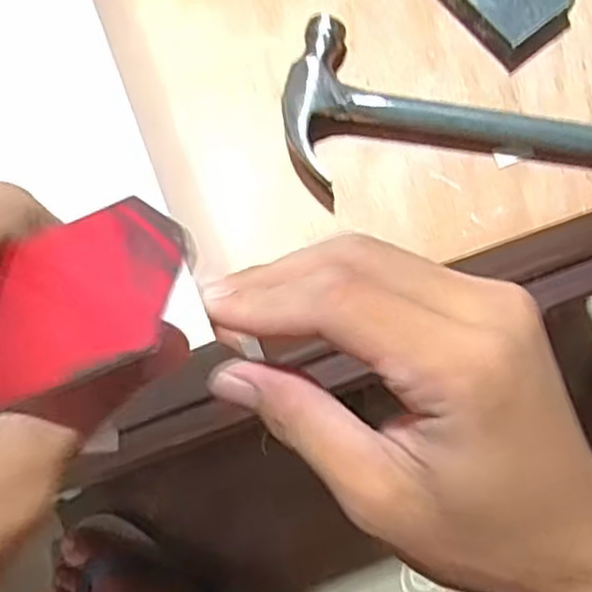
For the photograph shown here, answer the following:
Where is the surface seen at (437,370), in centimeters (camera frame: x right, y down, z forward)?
(3.9, 2.0, 20.4)

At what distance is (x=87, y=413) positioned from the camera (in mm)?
191

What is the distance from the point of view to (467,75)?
1.419ft

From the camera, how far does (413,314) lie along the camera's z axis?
21.1 centimetres

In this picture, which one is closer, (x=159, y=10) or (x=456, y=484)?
(x=456, y=484)

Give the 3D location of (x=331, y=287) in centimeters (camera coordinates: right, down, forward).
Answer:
(1.0, -0.3, 21.5)

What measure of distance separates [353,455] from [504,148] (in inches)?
9.88

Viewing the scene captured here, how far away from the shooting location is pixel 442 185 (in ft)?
1.363

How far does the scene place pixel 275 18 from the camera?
0.454m

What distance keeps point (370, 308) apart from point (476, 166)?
0.773 feet

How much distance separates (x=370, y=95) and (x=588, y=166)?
5.16 inches

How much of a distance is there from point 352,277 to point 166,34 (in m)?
0.299

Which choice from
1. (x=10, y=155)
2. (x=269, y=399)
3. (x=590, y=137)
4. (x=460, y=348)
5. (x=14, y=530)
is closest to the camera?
(x=14, y=530)

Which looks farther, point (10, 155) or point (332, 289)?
point (10, 155)

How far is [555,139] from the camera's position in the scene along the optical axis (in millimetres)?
403

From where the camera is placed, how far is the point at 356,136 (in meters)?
0.429

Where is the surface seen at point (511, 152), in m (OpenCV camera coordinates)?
(0.124, -0.082, 0.417)

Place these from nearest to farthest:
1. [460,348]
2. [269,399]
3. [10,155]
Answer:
[460,348]
[269,399]
[10,155]

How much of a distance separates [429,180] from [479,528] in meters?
0.243

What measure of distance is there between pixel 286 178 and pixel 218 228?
49 mm

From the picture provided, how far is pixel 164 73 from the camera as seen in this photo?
45.0cm

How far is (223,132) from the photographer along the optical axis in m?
0.441

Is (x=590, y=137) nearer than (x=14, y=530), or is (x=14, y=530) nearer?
(x=14, y=530)
